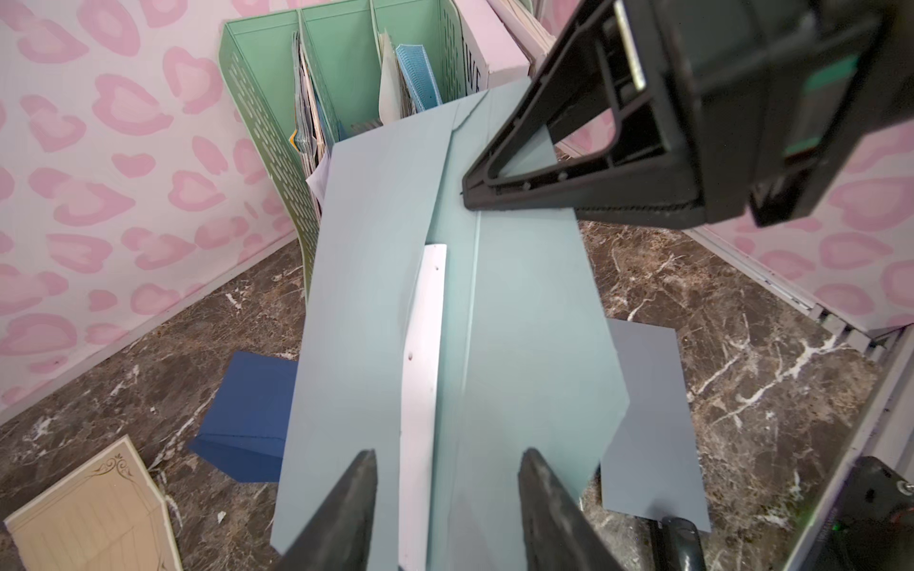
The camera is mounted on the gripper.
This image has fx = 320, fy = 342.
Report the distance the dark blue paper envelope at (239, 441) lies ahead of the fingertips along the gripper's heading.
about 21.3 centimetres
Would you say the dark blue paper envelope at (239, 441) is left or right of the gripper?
left
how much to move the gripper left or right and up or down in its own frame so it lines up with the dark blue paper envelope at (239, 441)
26.0 centimetres left, 25.8 centimetres down
